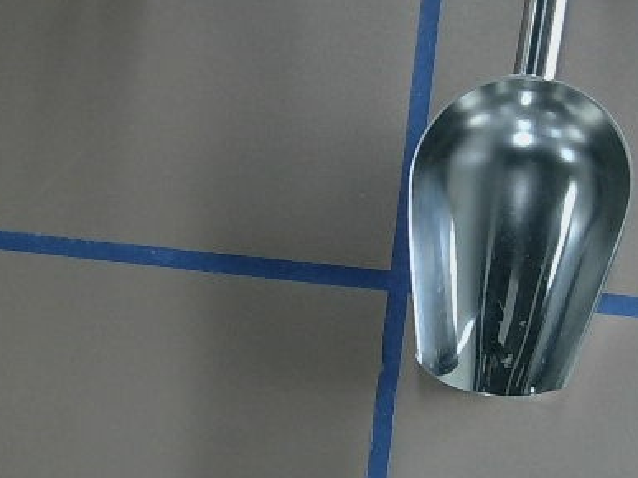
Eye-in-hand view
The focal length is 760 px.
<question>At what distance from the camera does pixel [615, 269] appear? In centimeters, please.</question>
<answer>35.7</answer>
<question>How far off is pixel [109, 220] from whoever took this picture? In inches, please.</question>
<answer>16.0</answer>
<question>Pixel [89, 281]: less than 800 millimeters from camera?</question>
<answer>Yes.</answer>
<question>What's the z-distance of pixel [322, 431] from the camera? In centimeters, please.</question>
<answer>37.6</answer>
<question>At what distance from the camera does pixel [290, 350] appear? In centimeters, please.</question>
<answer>38.3</answer>
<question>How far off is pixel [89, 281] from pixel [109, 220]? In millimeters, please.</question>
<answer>33</answer>
